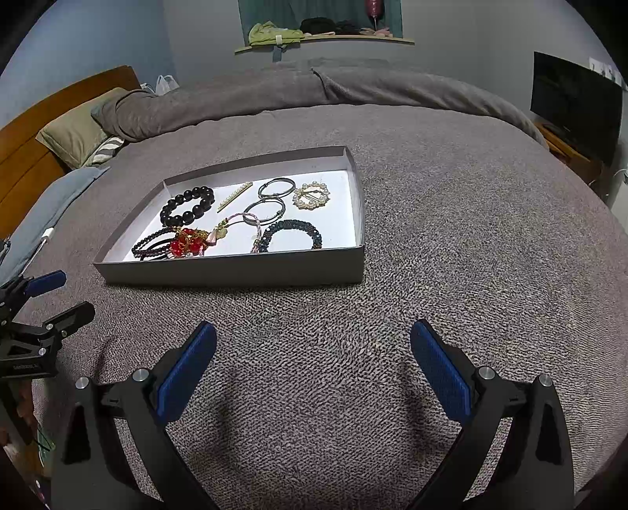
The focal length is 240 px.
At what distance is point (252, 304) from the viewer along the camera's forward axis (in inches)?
6.99

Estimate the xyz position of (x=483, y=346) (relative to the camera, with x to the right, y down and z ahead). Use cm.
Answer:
(11.7, 6.0, 12.6)

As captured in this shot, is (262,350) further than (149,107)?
No

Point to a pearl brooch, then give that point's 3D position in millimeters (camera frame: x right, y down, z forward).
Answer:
(311, 195), at (0, -68, 260)

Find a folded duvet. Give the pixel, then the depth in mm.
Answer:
[274,90], 633 mm

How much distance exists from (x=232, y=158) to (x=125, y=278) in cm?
29.7

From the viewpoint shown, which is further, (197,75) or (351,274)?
(197,75)

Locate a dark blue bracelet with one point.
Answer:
(292, 233)

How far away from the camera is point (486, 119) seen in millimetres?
492

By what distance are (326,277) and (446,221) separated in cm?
14.0

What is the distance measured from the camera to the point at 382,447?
0.338 feet

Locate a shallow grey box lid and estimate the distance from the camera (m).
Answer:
(235, 272), 0.175 m

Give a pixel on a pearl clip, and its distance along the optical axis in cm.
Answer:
(234, 196), 29.6 cm

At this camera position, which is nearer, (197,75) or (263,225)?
(263,225)

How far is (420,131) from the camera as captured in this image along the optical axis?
41.3cm

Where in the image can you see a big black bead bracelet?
(187, 206)

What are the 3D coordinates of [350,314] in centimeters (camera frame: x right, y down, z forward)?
(2.6, 3.8, 15.7)

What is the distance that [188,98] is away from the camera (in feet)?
2.44

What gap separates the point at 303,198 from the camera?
26.0cm

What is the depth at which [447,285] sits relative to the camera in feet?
0.53

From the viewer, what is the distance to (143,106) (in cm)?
77.9

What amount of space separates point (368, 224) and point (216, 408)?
0.654ft

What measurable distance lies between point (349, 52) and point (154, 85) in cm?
171.9
